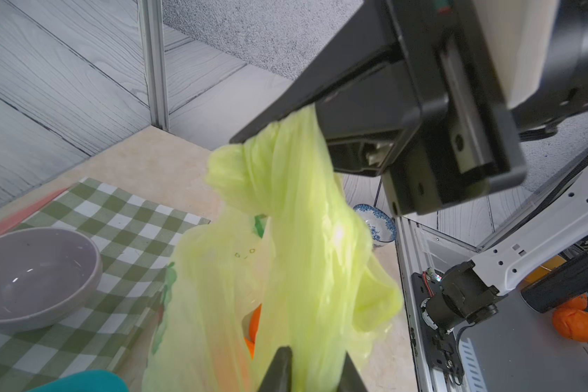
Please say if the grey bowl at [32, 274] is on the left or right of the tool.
left
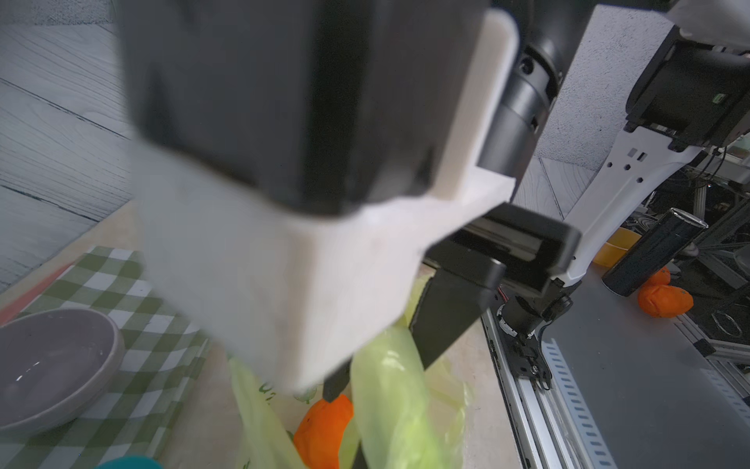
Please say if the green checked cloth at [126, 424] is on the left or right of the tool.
left
